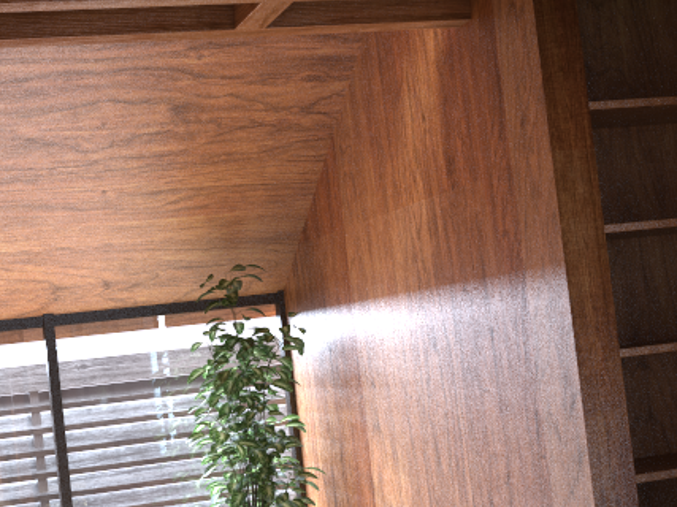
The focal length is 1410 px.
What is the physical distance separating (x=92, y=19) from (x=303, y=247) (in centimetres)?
255

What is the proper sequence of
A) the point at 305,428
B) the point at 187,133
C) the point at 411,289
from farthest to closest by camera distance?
the point at 305,428 → the point at 187,133 → the point at 411,289

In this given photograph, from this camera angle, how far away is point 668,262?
482cm

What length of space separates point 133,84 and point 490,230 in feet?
5.48

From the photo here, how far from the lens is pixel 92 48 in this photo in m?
5.32

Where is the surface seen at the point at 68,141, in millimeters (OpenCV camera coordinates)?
(-1103, -457, 5713)

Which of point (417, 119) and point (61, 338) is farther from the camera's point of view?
point (61, 338)

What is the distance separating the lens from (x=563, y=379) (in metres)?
4.31

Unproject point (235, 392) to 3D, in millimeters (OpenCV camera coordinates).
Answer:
(-462, 620, 6261)

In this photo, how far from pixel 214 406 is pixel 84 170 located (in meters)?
1.36

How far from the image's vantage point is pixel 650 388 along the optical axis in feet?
15.6

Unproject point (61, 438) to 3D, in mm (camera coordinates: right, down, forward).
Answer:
(-1323, 880, 6645)

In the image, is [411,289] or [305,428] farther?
[305,428]

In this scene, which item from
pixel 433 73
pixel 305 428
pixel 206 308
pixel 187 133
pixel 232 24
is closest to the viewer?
pixel 232 24

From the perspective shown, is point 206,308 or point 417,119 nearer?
point 417,119

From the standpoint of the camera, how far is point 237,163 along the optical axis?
6.13 meters

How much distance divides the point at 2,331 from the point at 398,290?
7.05 feet

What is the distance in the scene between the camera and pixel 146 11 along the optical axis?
436 centimetres

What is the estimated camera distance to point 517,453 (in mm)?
4658

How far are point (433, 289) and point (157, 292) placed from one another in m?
1.99

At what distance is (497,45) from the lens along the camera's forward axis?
4.54 m

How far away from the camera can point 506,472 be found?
15.6 ft

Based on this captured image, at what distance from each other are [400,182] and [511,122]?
100 centimetres
